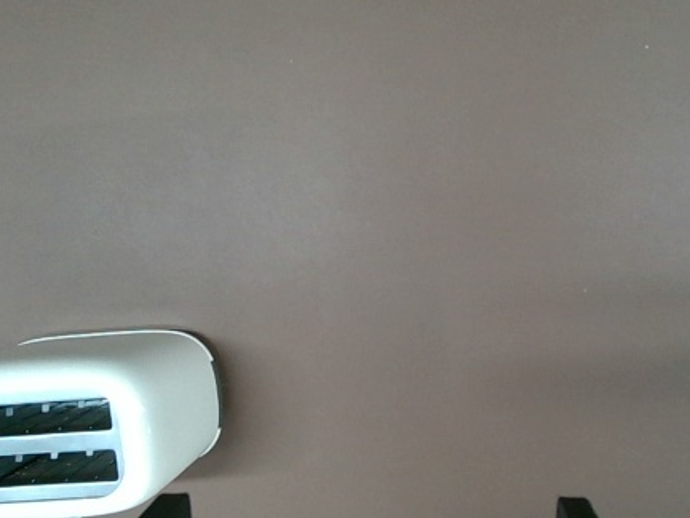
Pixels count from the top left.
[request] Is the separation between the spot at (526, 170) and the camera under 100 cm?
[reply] Yes.
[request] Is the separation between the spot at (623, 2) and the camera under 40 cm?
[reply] No.
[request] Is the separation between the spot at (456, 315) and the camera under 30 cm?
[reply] No.
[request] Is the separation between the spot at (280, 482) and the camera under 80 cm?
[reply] Yes.
